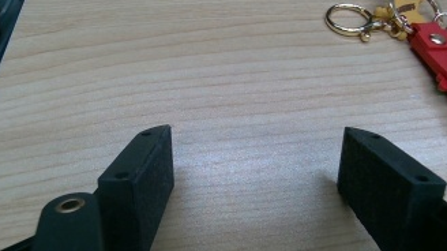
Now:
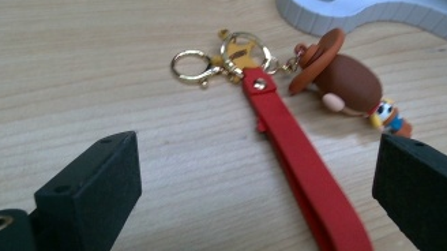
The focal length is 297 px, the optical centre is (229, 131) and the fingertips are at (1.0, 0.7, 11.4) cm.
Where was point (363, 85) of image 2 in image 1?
out of view
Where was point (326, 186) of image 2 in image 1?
out of view
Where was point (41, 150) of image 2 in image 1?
[198, 87]
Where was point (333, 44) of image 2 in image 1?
out of view
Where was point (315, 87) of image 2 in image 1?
out of view
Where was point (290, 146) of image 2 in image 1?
out of view
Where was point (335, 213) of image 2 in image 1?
out of view
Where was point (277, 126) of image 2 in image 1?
out of view
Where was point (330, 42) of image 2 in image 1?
out of view
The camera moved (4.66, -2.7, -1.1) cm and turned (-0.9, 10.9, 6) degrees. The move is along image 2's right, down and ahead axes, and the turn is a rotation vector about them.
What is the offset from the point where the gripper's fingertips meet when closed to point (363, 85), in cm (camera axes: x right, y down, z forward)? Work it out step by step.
Same point in image 1: out of view, so can't triangulate
Estimated depth ≈ 14.6 cm
Right of the camera = (x − centre x) × depth ÷ focal length = (363 − 229) × 14.6 ÷ 297 = 6.6 cm
Down from the camera = (y − centre y) × depth ÷ focal length = (85 − 131) × 14.6 ÷ 297 = -2.3 cm
Offset = (right, down, depth) − fingertips = (6.6, -2.3, 14.6) − (1.0, 0.7, 11.4) = (5.6, -3.0, 3.2) cm
Would closing now pinch that exact spot? no
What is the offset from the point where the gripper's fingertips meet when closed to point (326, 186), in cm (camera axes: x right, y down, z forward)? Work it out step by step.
Same point in image 1: out of view, so can't triangulate
Estimated depth ≈ 12.9 cm
Right of the camera = (x − centre x) × depth ÷ focal length = (326 − 229) × 12.9 ÷ 297 = 4.2 cm
Down from the camera = (y − centre y) × depth ÷ focal length = (186 − 131) × 12.9 ÷ 297 = 2.4 cm
Offset = (right, down, depth) − fingertips = (4.2, 2.4, 12.9) − (1.0, 0.7, 11.4) = (3.2, 1.7, 1.5) cm
Would closing now pinch that exact spot? no
